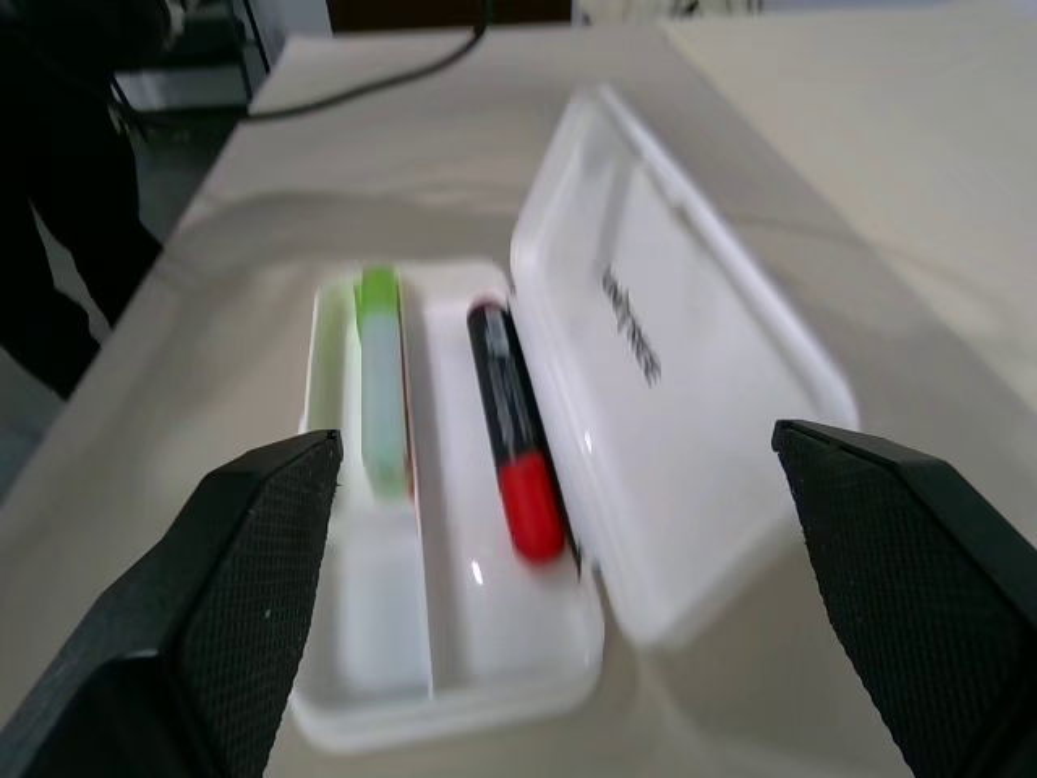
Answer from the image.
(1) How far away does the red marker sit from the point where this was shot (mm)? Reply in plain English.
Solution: The z-distance from the camera to the red marker is 213 mm.
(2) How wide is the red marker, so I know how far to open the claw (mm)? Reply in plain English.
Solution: Side to side, the width of the red marker is about 19 mm.
